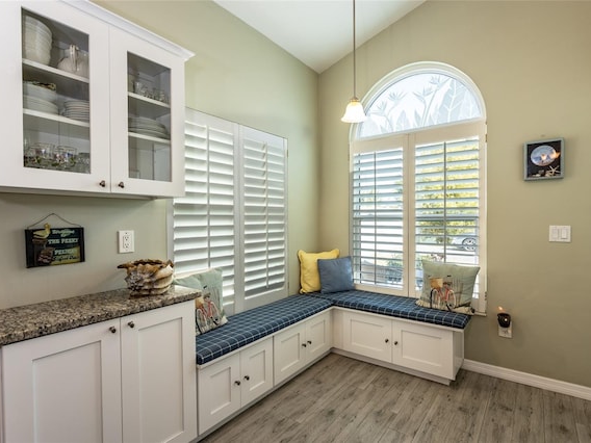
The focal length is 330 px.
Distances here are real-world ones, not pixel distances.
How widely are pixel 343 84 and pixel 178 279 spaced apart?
262 cm

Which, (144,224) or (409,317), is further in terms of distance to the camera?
(409,317)

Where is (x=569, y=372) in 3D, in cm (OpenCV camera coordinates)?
(203, 112, 234)

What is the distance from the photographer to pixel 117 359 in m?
1.53

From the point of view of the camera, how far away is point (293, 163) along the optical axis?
3317 millimetres

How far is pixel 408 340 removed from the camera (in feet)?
8.78

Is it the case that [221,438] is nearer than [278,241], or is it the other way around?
[221,438]

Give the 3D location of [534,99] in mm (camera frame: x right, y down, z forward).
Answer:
(1836, -939, 2440)

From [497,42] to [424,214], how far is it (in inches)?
59.5

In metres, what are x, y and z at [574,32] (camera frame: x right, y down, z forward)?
(2.02, -1.36, 2.28)

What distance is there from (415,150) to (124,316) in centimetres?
264

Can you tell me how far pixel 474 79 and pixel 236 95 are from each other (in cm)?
201

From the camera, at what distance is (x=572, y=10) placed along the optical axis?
90.0 inches

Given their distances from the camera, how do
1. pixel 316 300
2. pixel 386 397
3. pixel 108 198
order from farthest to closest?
pixel 316 300 > pixel 386 397 > pixel 108 198

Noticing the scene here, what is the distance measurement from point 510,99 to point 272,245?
232cm

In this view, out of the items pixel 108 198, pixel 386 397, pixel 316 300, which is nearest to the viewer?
pixel 108 198

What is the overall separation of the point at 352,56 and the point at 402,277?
234 centimetres

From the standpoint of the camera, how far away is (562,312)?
7.75ft

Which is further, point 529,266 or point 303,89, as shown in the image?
point 303,89

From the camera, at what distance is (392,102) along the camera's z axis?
322cm

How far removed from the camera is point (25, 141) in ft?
4.64

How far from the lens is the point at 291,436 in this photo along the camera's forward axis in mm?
1976

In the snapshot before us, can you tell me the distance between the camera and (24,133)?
1.41 m
